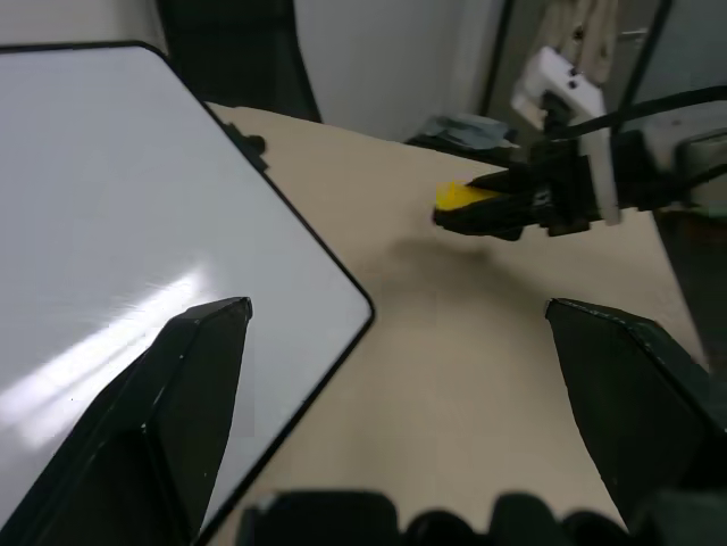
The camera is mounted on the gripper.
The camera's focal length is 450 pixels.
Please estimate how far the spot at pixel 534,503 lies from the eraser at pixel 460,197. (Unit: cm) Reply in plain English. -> I'd say 32.5 centimetres.
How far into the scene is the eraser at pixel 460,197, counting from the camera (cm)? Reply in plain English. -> I'd say 36.1 centimetres.
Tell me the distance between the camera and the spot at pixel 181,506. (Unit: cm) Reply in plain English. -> Maybe 6.4 centimetres.
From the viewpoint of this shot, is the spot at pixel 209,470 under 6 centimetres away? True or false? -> False
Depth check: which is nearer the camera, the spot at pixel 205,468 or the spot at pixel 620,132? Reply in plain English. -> The spot at pixel 205,468, it seems.
